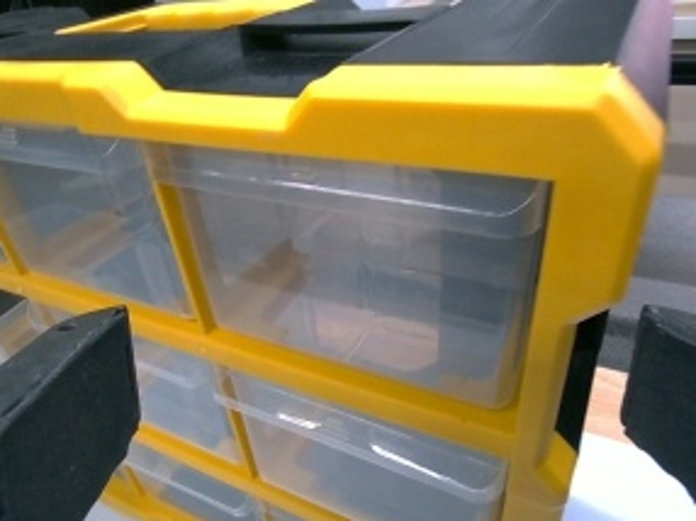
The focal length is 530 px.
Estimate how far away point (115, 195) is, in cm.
19.2
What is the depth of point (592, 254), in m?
0.10
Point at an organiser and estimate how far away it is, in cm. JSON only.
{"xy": [327, 468], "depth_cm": 22.4}
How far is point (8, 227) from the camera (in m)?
0.24
